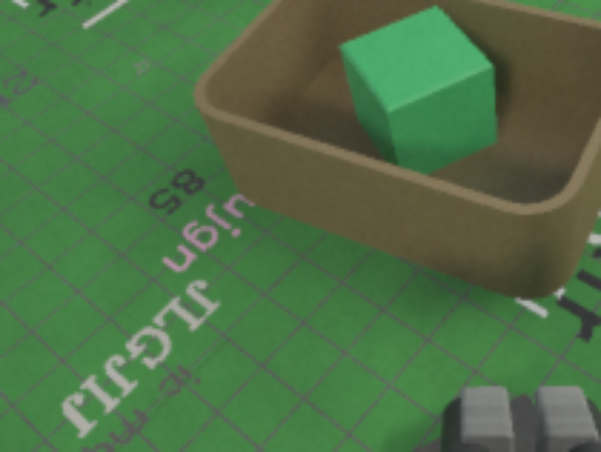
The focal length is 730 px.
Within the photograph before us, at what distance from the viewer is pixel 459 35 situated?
23.9cm

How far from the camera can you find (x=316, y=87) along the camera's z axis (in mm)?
298

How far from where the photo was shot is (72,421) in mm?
237

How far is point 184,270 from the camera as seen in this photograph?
0.26 meters

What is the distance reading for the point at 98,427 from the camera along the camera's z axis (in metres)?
0.23

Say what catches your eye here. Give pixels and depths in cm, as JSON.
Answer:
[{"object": "cube", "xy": [422, 92], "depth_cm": 22.7}, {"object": "tray", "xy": [404, 207], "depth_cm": 21.5}]

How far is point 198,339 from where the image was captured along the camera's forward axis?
0.24 metres

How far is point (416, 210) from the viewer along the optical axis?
0.21 metres

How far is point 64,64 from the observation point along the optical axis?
1.145 ft
